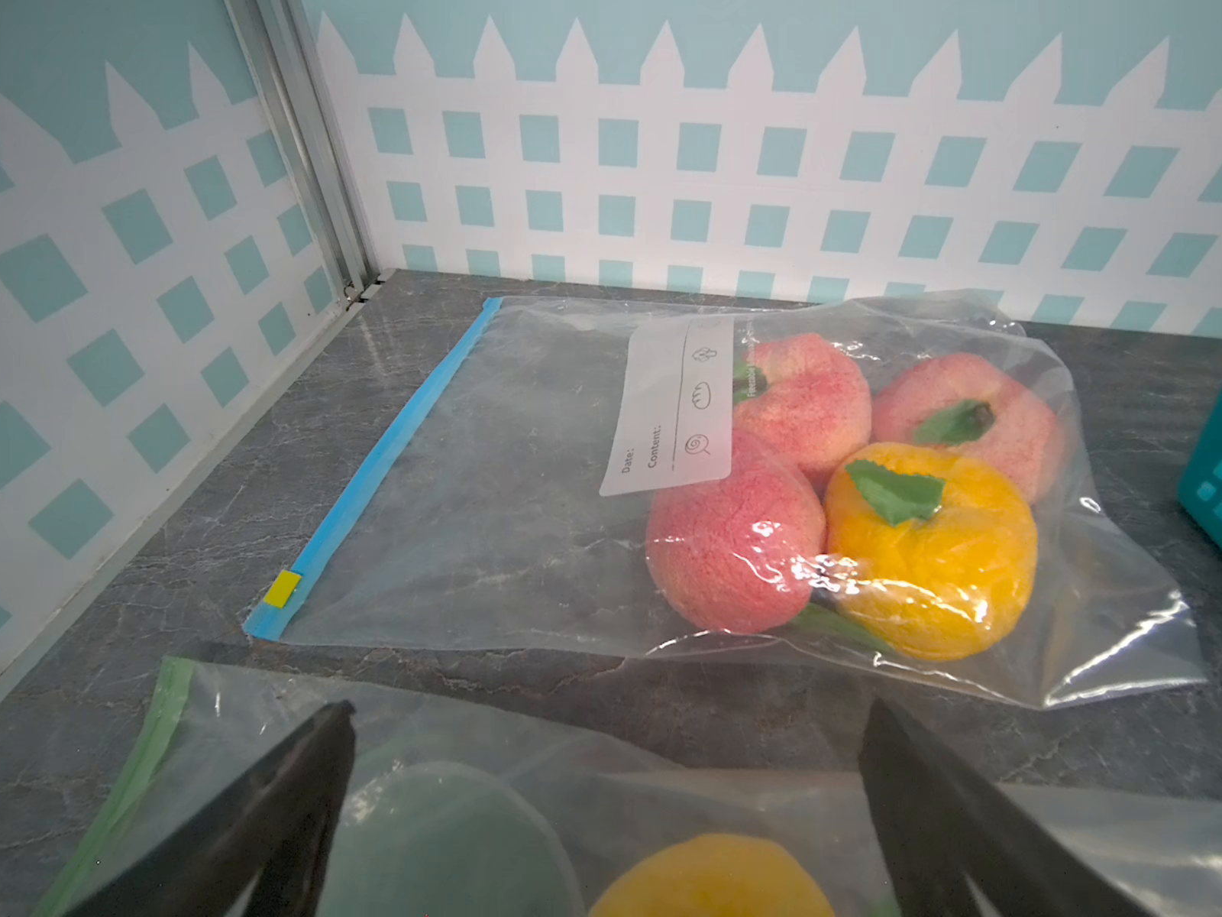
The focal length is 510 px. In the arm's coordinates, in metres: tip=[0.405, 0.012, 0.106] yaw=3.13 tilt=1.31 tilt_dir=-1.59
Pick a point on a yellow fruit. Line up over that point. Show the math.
Yellow fruit: pixel (707, 880)
Spot straight below the gripper: (608, 862)
Offset right in the image: about 0.023 m
Offset up in the image: about -0.012 m
Image right, in the arm's axes = (cos(yaw), sin(yaw)) = (cos(3.13), sin(3.13)) = (-1.000, 0.012)
Image up, in the arm's axes = (-sin(yaw), cos(yaw)) = (-0.012, -1.000)
Move = offset right * image right + offset up * image up = 0.023 * (-1.000, 0.012) + (-0.012) * (-0.012, -1.000) = (-0.023, 0.012) m
New position = tip + move = (0.405, 0.012) + (-0.023, 0.012) = (0.382, 0.024) m
Distance to move = sqrt((-0.023)^2 + 0.012^2) = 0.026 m
Lined up to begin with (within 0.02 m)? 0.026 >= 0.02, so no
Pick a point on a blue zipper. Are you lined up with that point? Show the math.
Blue zipper: pixel (375, 470)
Spot straight below the gripper: (608, 862)
Offset right in the image: about -0.119 m
Offset up in the image: about 0.153 m
Image right, in the arm's axes = (cos(yaw), sin(yaw)) = (cos(3.13), sin(3.13)) = (-1.000, 0.012)
Image up, in the arm's axes = (-sin(yaw), cos(yaw)) = (-0.012, -1.000)
Move = offset right * image right + offset up * image up = -0.119 * (-1.000, 0.012) + 0.153 * (-0.012, -1.000) = (0.117, -0.154) m
New position = tip + move = (0.405, 0.012) + (0.117, -0.154) = (0.522, -0.142) m
Distance to move = sqrt(0.117^2 + (-0.154)^2) = 0.193 m
Lined up (within 0.02 m)? 0.193 >= 0.02, so no
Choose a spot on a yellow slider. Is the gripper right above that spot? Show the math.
Yellow slider: pixel (282, 590)
Spot straight below the gripper: (608, 862)
Offset right in the image: about -0.137 m
Offset up in the image: about 0.086 m
Image right, in the arm's axes = (cos(yaw), sin(yaw)) = (cos(3.13), sin(3.13)) = (-1.000, 0.012)
Image up, in the arm's axes = (-sin(yaw), cos(yaw)) = (-0.012, -1.000)
Move = offset right * image right + offset up * image up = -0.137 * (-1.000, 0.012) + 0.086 * (-0.012, -1.000) = (0.136, -0.088) m
New position = tip + move = (0.405, 0.012) + (0.136, -0.088) = (0.541, -0.076) m
Distance to move = sqrt(0.136^2 + (-0.088)^2) = 0.162 m
Lined up (within 0.02 m)? 0.162 >= 0.02, so no
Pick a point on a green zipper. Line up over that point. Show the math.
Green zipper: pixel (135, 778)
Spot straight below the gripper: (608, 862)
Offset right in the image: about -0.160 m
Offset up in the image: about 0.022 m
Image right, in the arm's axes = (cos(yaw), sin(yaw)) = (cos(3.13), sin(3.13)) = (-1.000, 0.012)
Image up, in the arm's axes = (-sin(yaw), cos(yaw)) = (-0.012, -1.000)
Move = offset right * image right + offset up * image up = -0.160 * (-1.000, 0.012) + 0.022 * (-0.012, -1.000) = (0.160, -0.024) m
New position = tip + move = (0.405, 0.012) + (0.160, -0.024) = (0.565, -0.012) m
Distance to move = sqrt(0.160^2 + (-0.024)^2) = 0.162 m
Lined up to begin with (within 0.02 m)? 0.162 >= 0.02, so no
